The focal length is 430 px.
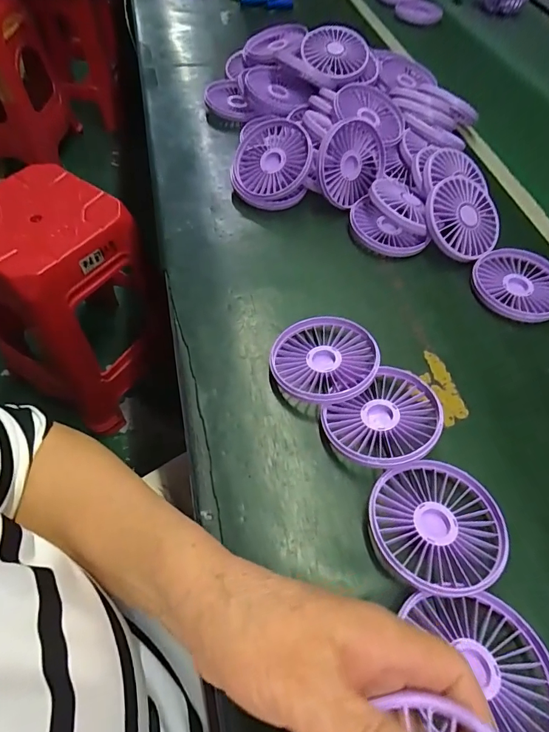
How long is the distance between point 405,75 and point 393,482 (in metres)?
0.605

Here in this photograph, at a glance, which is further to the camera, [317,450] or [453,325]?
[453,325]

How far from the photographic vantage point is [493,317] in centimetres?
40.5

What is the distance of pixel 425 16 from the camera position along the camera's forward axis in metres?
0.873

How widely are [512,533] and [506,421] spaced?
0.300 feet

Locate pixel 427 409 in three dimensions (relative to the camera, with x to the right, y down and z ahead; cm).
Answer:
(11.8, 3.4, 33.0)

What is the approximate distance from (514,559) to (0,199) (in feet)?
3.068

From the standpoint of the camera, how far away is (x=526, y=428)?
0.351m

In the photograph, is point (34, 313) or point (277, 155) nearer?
point (277, 155)

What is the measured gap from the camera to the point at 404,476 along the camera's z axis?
1.037 ft

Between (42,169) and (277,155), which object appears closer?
(277,155)

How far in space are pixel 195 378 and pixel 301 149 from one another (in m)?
0.295

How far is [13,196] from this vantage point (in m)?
0.798

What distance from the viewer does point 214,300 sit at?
411 millimetres

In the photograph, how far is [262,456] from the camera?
0.324 metres

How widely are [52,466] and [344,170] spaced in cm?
40.9

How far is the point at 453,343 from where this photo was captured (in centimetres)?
38.7

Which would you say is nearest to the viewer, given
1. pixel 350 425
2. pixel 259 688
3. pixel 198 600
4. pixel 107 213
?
pixel 259 688

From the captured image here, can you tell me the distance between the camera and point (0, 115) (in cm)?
125.8

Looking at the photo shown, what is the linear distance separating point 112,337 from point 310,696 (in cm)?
128.1

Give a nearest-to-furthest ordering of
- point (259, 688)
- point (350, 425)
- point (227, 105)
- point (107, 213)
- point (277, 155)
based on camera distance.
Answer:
point (259, 688)
point (350, 425)
point (277, 155)
point (227, 105)
point (107, 213)

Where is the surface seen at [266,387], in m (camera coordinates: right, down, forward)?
(-0.007, 0.018, 0.357)

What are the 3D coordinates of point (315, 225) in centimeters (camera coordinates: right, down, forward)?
(4.5, -15.5, 47.0)
